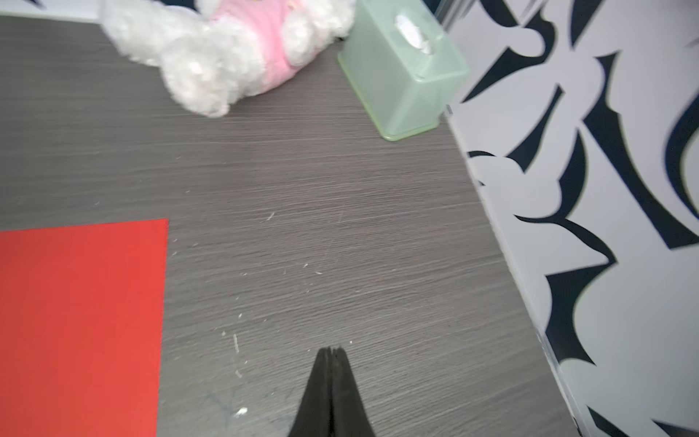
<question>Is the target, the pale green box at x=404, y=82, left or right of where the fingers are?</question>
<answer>right</answer>
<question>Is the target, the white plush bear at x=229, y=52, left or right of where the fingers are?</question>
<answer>left</answer>
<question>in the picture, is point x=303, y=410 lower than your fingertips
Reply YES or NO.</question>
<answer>YES</answer>
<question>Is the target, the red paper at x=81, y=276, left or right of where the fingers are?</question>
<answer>left</answer>
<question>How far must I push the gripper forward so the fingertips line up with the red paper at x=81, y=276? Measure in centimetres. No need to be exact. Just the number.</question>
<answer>13</answer>
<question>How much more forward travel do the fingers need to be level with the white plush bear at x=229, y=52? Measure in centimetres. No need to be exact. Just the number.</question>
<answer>23</answer>
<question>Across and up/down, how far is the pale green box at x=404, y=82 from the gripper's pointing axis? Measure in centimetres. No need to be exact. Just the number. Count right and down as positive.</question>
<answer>9, -10</answer>
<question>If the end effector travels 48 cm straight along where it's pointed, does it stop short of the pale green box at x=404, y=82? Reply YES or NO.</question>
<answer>NO</answer>
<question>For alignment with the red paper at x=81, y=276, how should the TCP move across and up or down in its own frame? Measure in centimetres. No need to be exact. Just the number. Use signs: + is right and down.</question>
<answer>-25, 7</answer>
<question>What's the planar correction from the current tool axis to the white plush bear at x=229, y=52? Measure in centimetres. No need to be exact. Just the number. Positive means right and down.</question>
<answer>-11, -12</answer>
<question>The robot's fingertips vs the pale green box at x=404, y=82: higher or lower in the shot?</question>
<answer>lower</answer>
